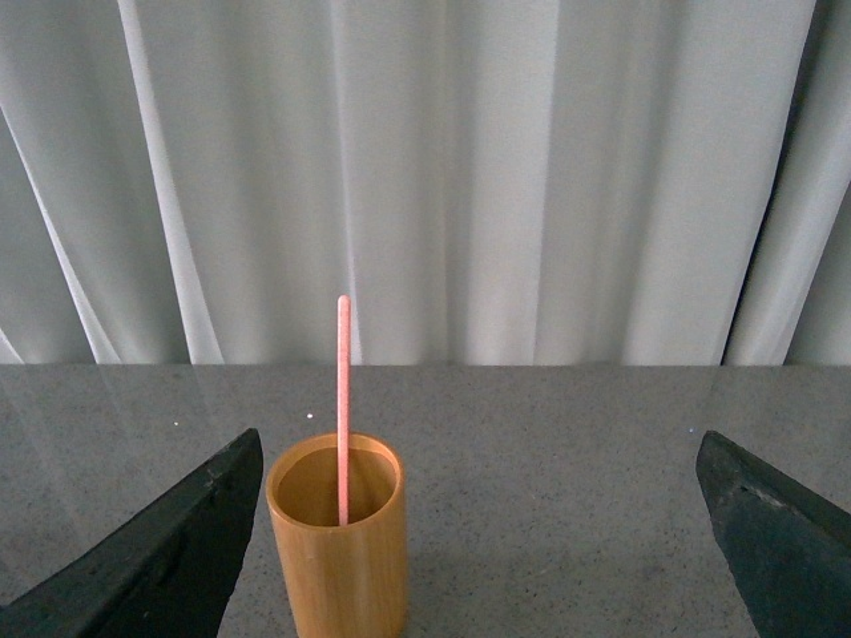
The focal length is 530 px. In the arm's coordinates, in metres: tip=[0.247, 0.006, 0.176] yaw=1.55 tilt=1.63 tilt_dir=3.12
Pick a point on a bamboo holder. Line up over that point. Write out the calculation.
Bamboo holder: pixel (337, 540)
Going straight down, the gripper lands: below the image
Gap right in the image ≈ -0.060 m
Gap up in the image ≈ 0.119 m
Image right, in the arm's axes = (cos(yaw), sin(yaw)) = (cos(1.55), sin(1.55)) = (0.021, 1.000)
Image up, in the arm's axes = (-sin(yaw), cos(yaw)) = (-1.000, 0.021)
Move = gap right × image right + gap up × image up = -0.060 × (0.021, 1.000) + 0.119 × (-1.000, 0.021) = (-0.120, -0.058) m
New position = tip + move = (0.247, 0.006) + (-0.120, -0.058) = (0.127, -0.052) m
Distance to move = √((-0.120)² + (-0.058)²) = 0.133 m
Lined up before moving (within 0.02 m)? 0.133 ≥ 0.02, so no
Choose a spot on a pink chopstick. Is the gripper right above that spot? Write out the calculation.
Pink chopstick: pixel (341, 399)
Going straight down, the gripper lands: below the image
Gap right in the image ≈ -0.066 m
Gap up in the image ≈ 0.198 m
Image right, in the arm's axes = (cos(yaw), sin(yaw)) = (cos(1.55), sin(1.55)) = (0.021, 1.000)
Image up, in the arm's axes = (-sin(yaw), cos(yaw)) = (-1.000, 0.021)
Move = gap right × image right + gap up × image up = -0.066 × (0.021, 1.000) + 0.198 × (-1.000, 0.021) = (-0.199, -0.062) m
New position = tip + move = (0.247, 0.006) + (-0.199, -0.062) = (0.048, -0.056) m
Distance to move = √((-0.199)² + (-0.062)²) = 0.208 m
Lined up (within 0.02 m)? 0.208 ≥ 0.02, so no
